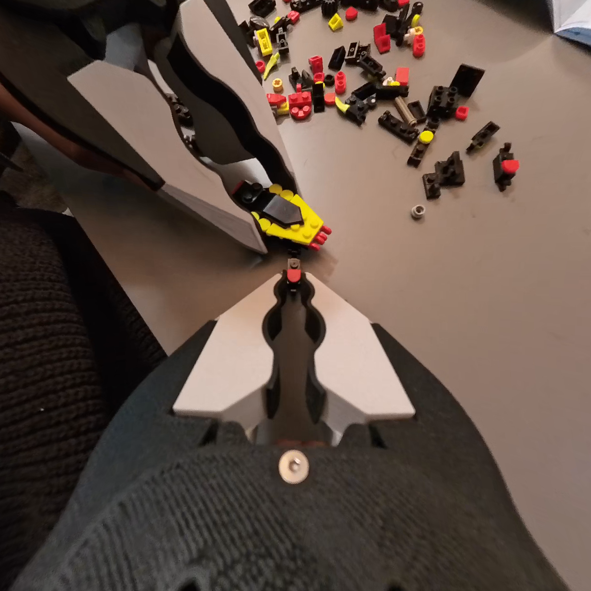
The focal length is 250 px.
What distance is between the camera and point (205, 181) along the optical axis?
4.50 inches

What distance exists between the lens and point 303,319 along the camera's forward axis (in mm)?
151

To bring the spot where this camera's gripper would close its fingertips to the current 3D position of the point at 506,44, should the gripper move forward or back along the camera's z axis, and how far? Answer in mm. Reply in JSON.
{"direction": "forward", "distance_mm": 24}

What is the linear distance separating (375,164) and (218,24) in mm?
110

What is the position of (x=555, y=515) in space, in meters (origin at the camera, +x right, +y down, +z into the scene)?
(0.126, 0.106, 0.120)

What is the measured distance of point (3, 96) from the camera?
10.6cm

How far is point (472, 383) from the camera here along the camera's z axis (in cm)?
13.6

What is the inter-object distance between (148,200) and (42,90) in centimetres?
10.1

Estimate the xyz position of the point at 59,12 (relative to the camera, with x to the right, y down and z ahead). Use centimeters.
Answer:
(-7.5, -9.0, 7.9)

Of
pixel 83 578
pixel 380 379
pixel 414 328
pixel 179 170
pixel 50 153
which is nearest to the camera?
pixel 83 578

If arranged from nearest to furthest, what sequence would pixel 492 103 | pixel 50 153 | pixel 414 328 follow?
1. pixel 414 328
2. pixel 492 103
3. pixel 50 153

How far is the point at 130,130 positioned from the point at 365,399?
126mm

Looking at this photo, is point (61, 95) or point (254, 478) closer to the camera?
point (254, 478)

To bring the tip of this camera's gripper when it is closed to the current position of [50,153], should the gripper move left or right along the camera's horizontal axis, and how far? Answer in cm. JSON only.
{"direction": "left", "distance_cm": 19.2}

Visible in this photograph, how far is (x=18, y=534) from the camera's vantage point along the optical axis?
0.307 feet

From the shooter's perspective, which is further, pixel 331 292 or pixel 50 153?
pixel 50 153

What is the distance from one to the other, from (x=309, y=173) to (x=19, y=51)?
0.441 ft

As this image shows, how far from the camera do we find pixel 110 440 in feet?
0.189

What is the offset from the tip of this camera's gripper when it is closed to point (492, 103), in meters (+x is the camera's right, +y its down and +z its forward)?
(0.134, -0.116, 0.016)

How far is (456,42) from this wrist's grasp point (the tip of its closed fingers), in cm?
20.9

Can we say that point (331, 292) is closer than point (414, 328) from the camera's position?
Yes

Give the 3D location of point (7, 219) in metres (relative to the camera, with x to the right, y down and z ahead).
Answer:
(-0.170, -0.045, 0.146)

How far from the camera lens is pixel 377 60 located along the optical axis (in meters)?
0.185

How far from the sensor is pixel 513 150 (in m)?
0.161

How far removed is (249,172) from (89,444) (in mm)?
178

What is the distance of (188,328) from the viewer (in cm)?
15.6

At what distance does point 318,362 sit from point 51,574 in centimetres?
6.5
